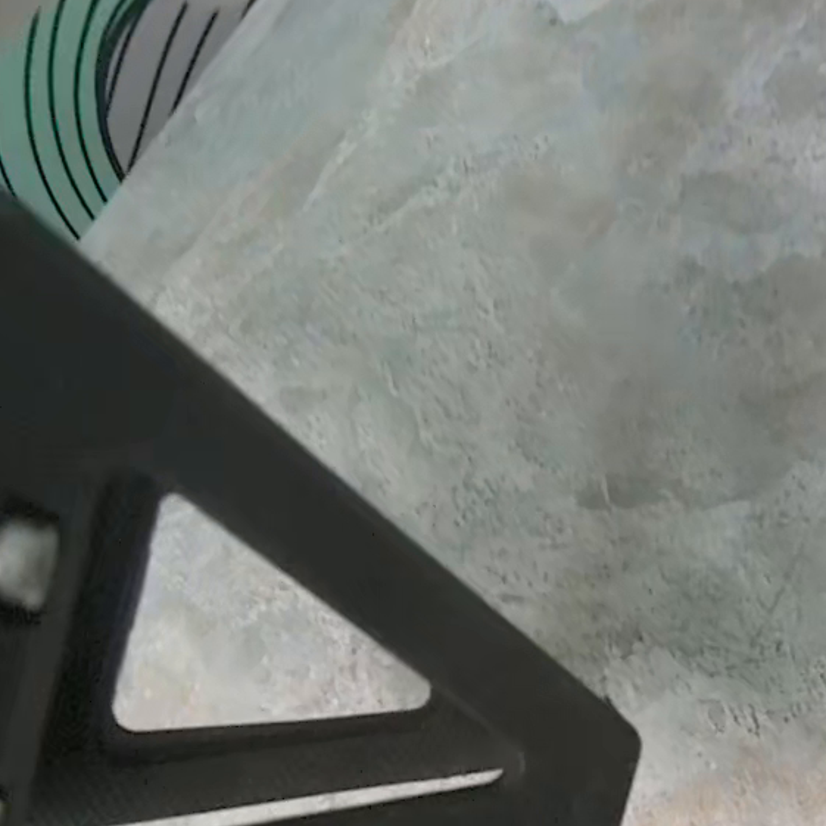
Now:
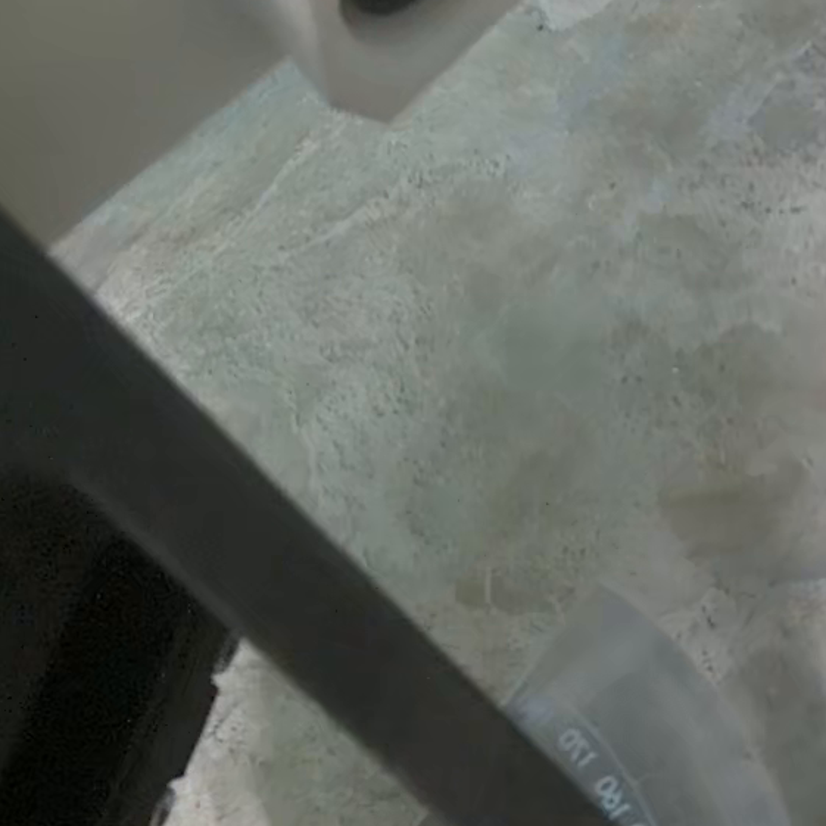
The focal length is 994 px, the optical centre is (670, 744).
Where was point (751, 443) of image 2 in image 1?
[813, 346]
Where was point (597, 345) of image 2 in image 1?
[665, 286]
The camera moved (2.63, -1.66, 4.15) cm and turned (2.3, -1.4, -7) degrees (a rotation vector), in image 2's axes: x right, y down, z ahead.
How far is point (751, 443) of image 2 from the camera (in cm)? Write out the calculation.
Same point in image 1: (813, 346)
Lens distortion: small, but non-square pixels can throw off triangulation
Depth ≈ 14.0 cm
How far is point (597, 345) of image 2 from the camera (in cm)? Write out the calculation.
Same point in image 1: (665, 286)
Lens distortion: small, but non-square pixels can throw off triangulation
Depth ≈ 16.6 cm
